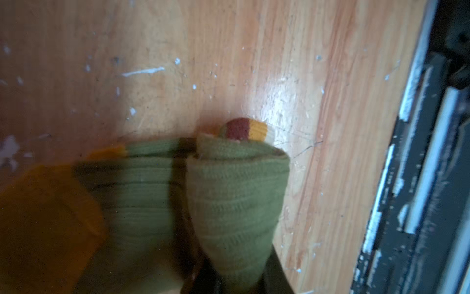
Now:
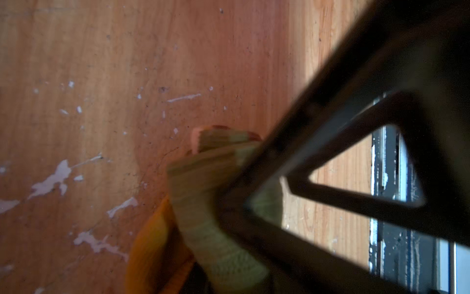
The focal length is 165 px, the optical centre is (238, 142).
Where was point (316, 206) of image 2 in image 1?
[300, 207]
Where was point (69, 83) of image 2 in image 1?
[4, 48]
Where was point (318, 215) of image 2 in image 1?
[301, 217]
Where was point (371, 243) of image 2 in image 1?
[363, 251]
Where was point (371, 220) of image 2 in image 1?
[369, 228]
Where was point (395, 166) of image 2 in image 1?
[416, 171]
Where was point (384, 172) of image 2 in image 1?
[399, 177]
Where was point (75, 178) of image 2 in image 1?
[24, 155]
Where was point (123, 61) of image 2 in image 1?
[66, 22]
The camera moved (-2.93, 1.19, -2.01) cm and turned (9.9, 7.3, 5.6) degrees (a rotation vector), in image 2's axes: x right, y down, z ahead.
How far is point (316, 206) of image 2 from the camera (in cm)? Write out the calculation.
In image 1: (300, 207)
Lens distortion: small
Without the rotation = (300, 207) rotated by (-9.9, -7.3, -5.6) degrees = (289, 233)
Shift in x = 289 − 316 = -27 px
Pixels from centre = 289 − 238 = 51 px
Depth = (focal length × move right − pixels from centre × move ahead) ÷ shift = (165 × (-2.93) − 51 × (-2.01)) ÷ (-27) = (-483.45 − (-102.51)) ÷ (-27) = -380.94 ÷ (-27) = 14.1 cm
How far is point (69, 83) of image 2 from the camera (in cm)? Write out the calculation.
In image 1: (4, 48)
Lens distortion: small, but non-square pixels can throw off triangulation
Estimated depth ≈ 8.4 cm
